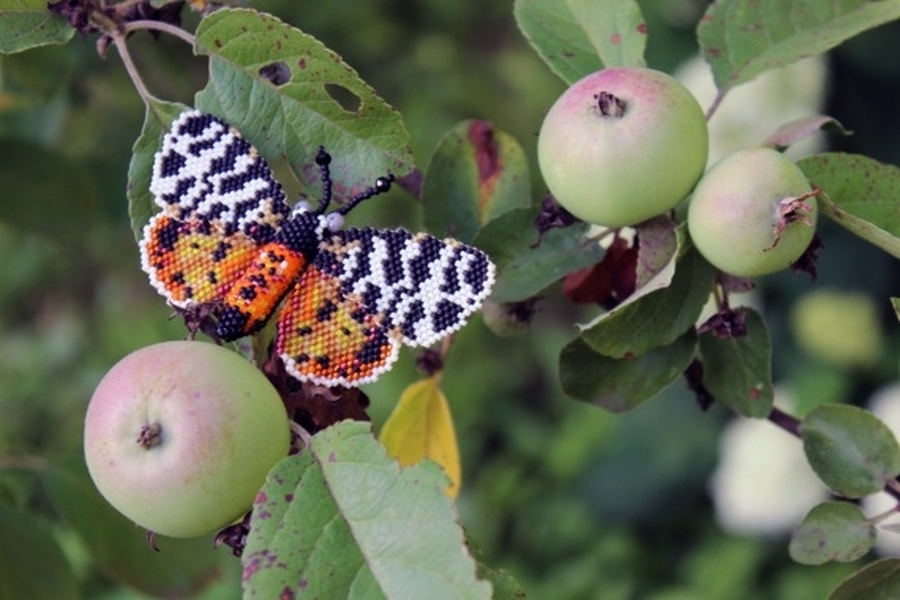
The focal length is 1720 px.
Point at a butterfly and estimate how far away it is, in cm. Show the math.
Position in the image: (296, 259)
Edges: (150, 190), (457, 329)
Size in pixels = √((457 − 150)² + (329 − 190)²) = 337 px
Real size ≈ 8.0 cm
Depth = focal length × real size ÷ size in pixels = 1720 × 8.0 ÷ 337 = 40.8 cm
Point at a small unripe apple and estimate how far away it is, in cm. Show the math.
Position in the image: (183, 436)
Edges: (89, 468), (283, 405)
Size in pixels = √((283 − 89)² + (468 − 405)²) = 204 px
Real size ≈ 4.4 cm
Depth = focal length × real size ÷ size in pixels = 1720 × 4.4 ÷ 204 = 37.1 cm
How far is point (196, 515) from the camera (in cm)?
37.1
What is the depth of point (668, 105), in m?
0.40
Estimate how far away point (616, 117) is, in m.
0.39
